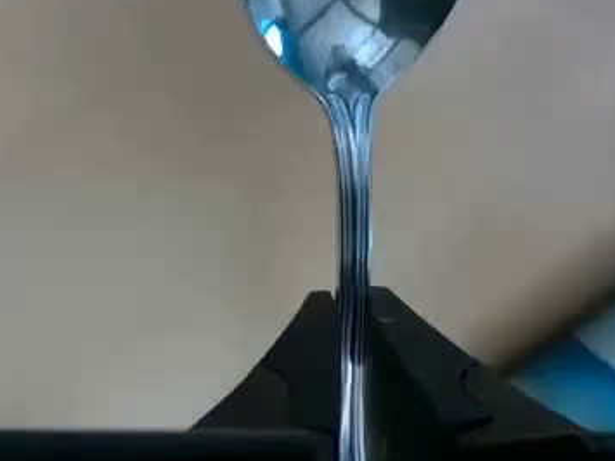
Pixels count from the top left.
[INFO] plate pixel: not found
[INFO] the silver spoon at [354, 2] camera depth: 9 cm
[INFO] pixel [84, 167] camera depth: 13 cm
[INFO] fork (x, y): no fork visible
[INFO] distance camera to pixel [89, 163]: 13 cm
